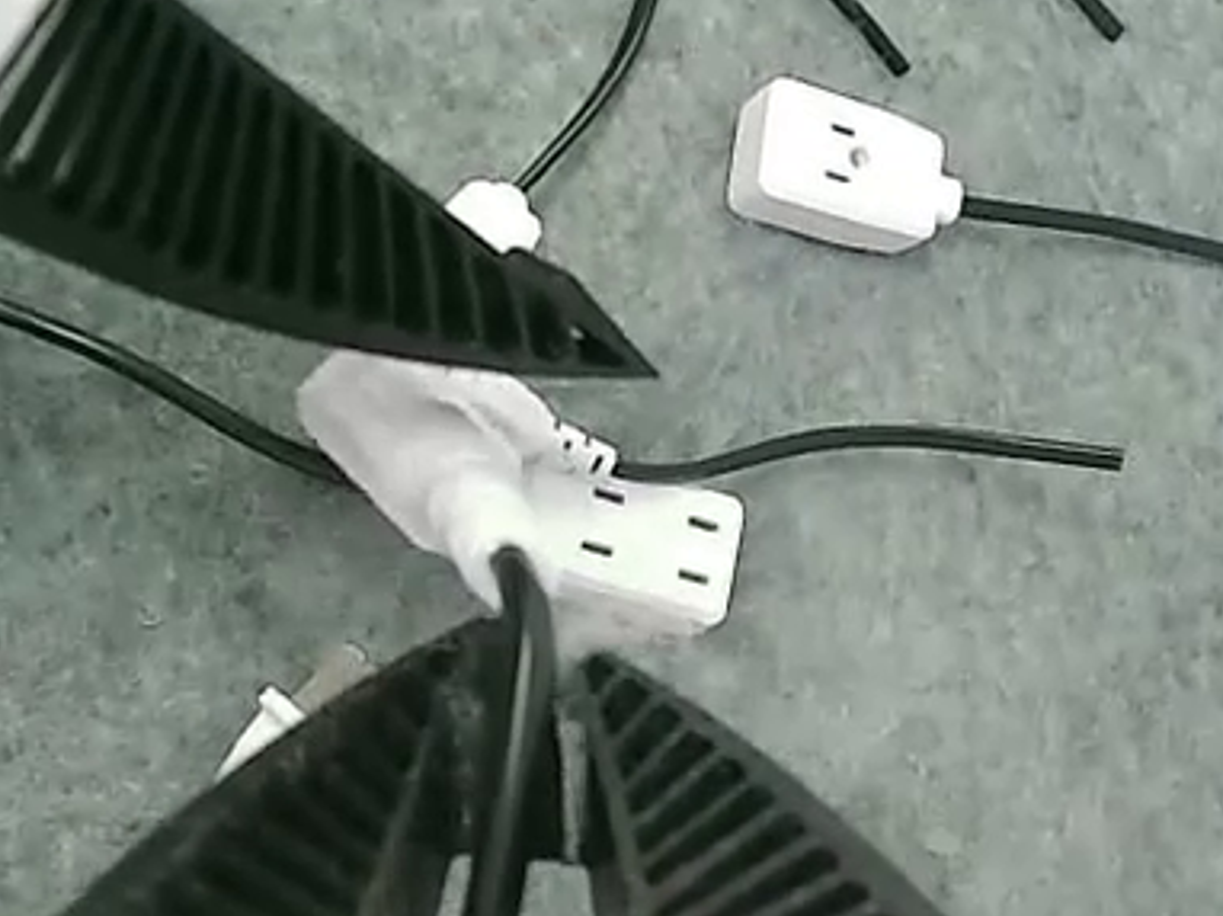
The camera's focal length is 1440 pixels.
What would you say the width of the white plug located at (830, 168) is? Give it in cm.
Answer:
3.3
need distance the white plug located at (830, 168) to the white rectangular socket block located at (645, 552)
Give it in cm.
Answer:
10.5
What would the white plug located at (830, 168) measure tip to tip? Give it in cm.
Answer:
5.9
